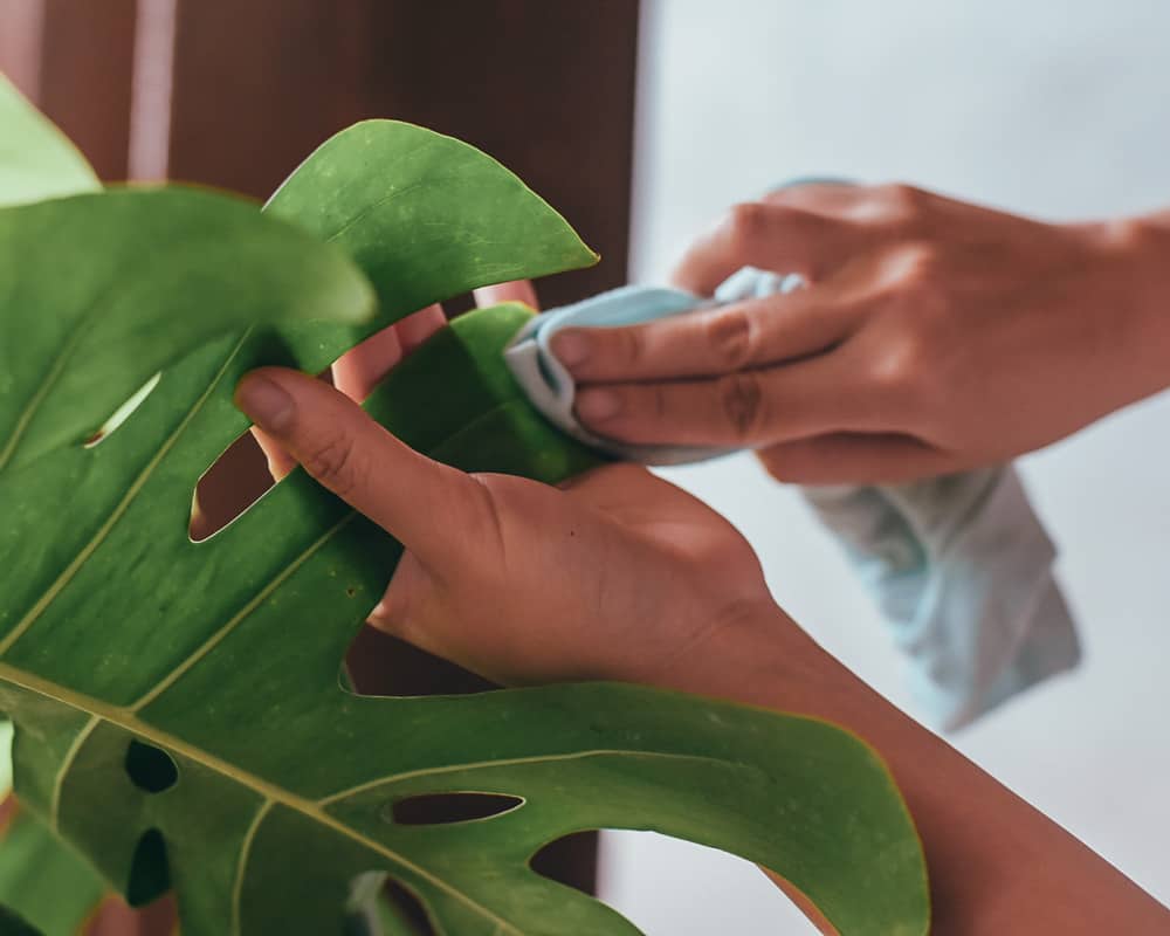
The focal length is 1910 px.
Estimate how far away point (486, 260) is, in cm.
30.3
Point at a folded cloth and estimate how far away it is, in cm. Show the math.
Pixel: (888, 535)
Edges: (556, 310), (1071, 666)
Size in pixels = sqrt((1071 - 556)^2 + (666 - 310)^2) = 626 px
True size: about 17.5 cm
Depth = focal length * true size / size in pixels = 1910 * 17.5 / 626 = 53.4 cm
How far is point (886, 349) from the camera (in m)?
0.42
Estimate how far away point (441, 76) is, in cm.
59.2
